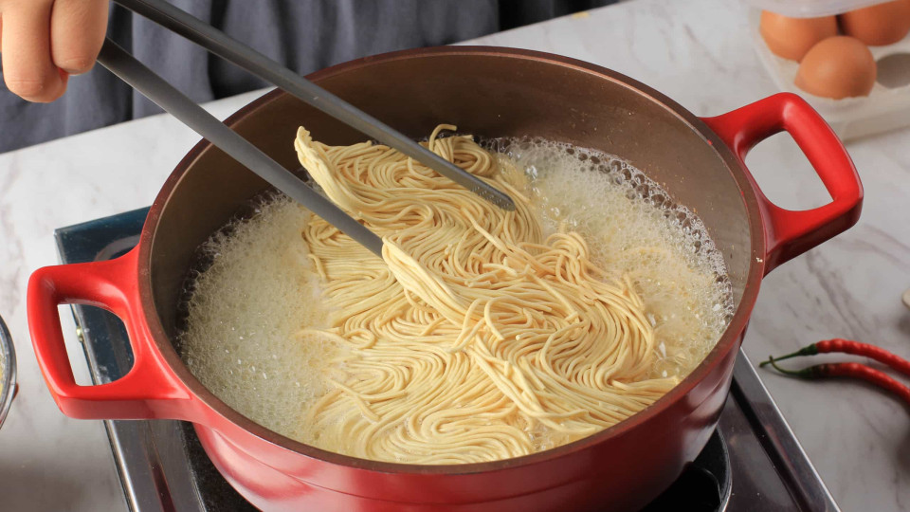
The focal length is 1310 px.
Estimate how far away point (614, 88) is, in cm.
60.3
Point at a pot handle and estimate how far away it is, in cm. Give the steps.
Location: (818, 154)
Edge pixels: (763, 100), (826, 239)
Size in the image = √((826 − 763)² + (239 − 100)²) = 153 px
Real size ≈ 6.4 cm
Depth = focal length × real size ÷ size in the image = 1310 × 6.4 ÷ 153 = 54.8 cm
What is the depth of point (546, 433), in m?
0.54
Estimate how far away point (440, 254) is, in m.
0.61
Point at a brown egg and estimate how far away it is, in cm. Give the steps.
Location: (837, 68)
Edge pixels: (796, 74), (874, 64)
Size in the image = √((874 − 796)² + (74 − 64)²) = 79 px
Real size ≈ 4.3 cm
Depth = focal length × real size ÷ size in the image = 1310 × 4.3 ÷ 79 = 71.3 cm
